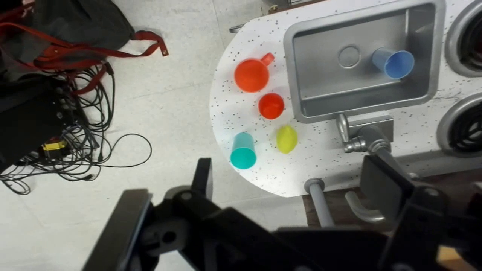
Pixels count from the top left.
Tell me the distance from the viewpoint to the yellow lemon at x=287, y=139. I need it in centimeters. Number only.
51.7
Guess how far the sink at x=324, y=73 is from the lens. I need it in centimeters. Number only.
54.3
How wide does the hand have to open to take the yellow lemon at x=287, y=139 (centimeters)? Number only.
4.0
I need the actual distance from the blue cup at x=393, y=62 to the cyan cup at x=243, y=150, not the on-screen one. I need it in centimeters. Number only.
29.8
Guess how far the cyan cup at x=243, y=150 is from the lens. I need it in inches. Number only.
19.2
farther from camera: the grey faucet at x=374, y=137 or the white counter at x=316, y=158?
white counter
